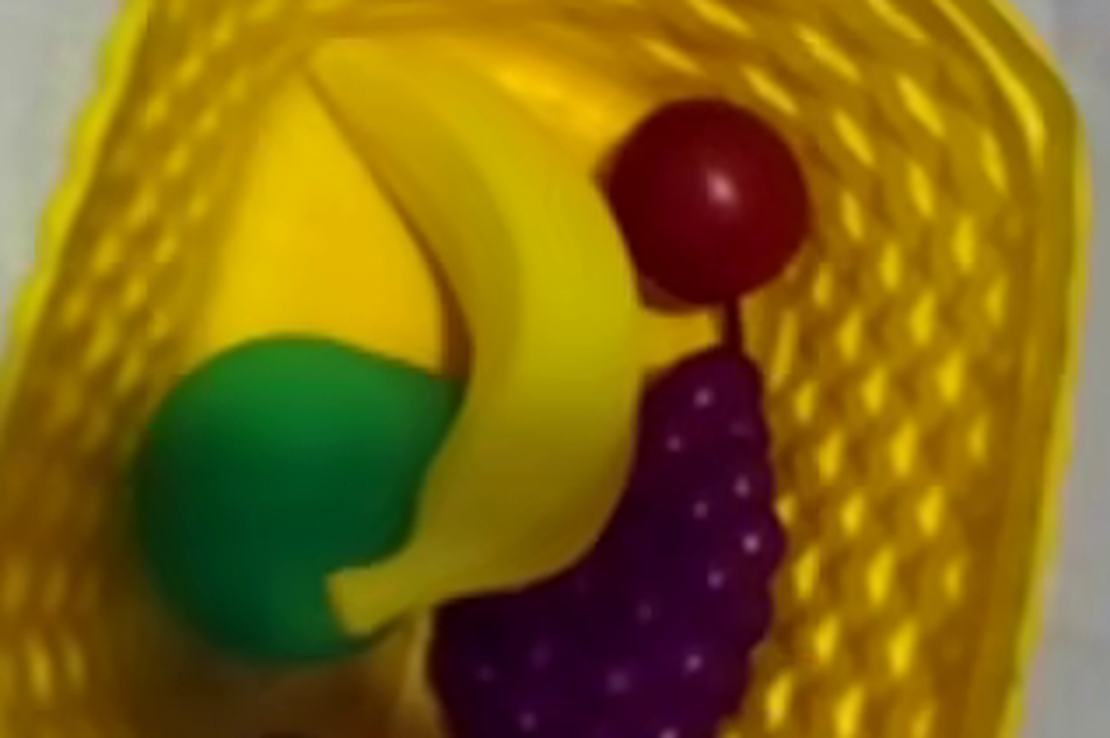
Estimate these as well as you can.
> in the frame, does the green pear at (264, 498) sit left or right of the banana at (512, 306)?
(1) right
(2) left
(2)
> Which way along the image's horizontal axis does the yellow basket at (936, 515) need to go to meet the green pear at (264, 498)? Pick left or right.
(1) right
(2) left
(2)
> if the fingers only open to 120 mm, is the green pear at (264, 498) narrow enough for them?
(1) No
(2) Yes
(2)
